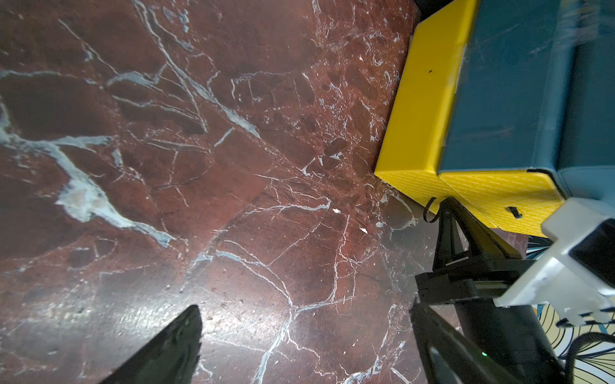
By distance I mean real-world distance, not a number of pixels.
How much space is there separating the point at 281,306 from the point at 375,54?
11.39 inches

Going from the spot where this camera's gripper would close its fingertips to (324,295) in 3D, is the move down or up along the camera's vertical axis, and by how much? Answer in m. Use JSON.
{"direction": "down", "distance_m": 0.057}

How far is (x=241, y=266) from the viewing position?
18.8cm

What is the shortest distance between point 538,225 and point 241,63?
13.17 inches

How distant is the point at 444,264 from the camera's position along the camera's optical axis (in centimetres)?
22.7

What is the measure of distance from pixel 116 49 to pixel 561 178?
0.305 m

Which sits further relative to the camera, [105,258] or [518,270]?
[518,270]

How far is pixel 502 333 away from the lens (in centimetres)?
17.1

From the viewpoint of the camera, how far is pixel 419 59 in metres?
0.264

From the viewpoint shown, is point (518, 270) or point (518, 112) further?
point (518, 270)

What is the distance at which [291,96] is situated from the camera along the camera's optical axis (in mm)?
207

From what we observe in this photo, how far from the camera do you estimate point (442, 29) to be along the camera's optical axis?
0.814 feet

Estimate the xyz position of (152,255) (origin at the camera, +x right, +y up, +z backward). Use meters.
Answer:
(-0.111, -0.043, -0.155)

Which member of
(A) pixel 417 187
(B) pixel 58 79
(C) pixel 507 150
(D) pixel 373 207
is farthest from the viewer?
(D) pixel 373 207

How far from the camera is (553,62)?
156mm

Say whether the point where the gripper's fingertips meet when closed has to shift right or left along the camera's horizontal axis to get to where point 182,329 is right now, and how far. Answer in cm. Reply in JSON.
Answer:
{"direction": "left", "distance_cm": 4.7}

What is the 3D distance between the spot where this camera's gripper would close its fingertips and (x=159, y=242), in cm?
12.4

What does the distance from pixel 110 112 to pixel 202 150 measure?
5.8 cm

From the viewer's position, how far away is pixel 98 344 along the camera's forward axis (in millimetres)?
142

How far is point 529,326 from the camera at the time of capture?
0.170 meters

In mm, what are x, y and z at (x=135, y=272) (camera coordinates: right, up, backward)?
(-120, -53, -150)

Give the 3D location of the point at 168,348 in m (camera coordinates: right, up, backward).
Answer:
(-0.047, -0.050, -0.073)

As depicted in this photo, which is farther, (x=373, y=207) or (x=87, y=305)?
(x=373, y=207)

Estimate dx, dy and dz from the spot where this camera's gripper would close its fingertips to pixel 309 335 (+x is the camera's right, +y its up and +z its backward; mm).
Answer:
(3, -93, -133)

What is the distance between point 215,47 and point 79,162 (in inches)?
4.70

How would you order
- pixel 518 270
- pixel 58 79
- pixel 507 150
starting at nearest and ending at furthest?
pixel 58 79 → pixel 507 150 → pixel 518 270

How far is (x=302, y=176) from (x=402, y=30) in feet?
0.787
